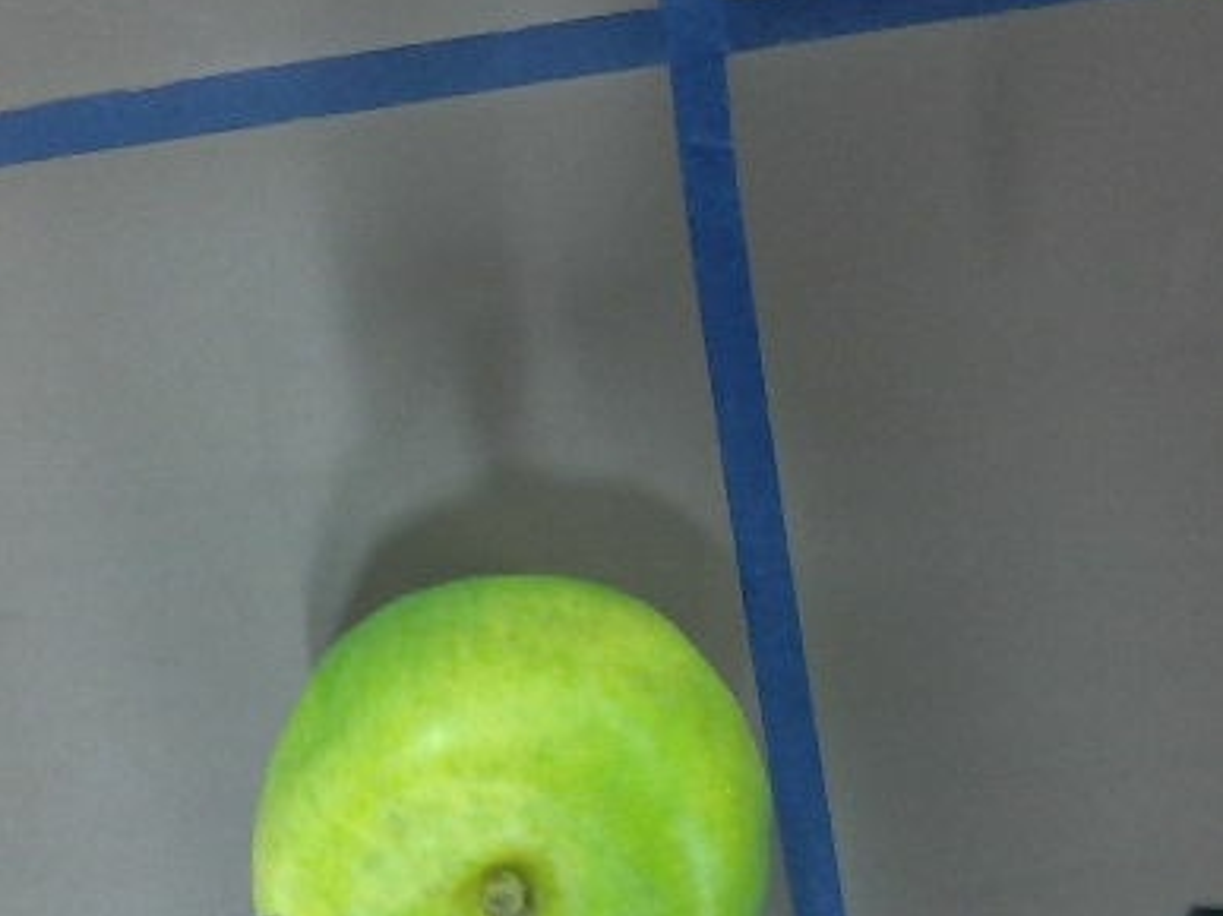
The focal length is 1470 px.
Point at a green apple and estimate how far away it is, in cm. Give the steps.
Location: (516, 832)
Endpoints: (257, 840), (766, 840)
Size in the image = 766 - 257 = 509 px
True size ≈ 7.7 cm
Depth = focal length × true size / size in the image = 1470 × 7.7 / 509 = 22.2 cm
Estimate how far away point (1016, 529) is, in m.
0.270
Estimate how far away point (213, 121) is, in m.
0.256
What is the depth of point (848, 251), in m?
0.261
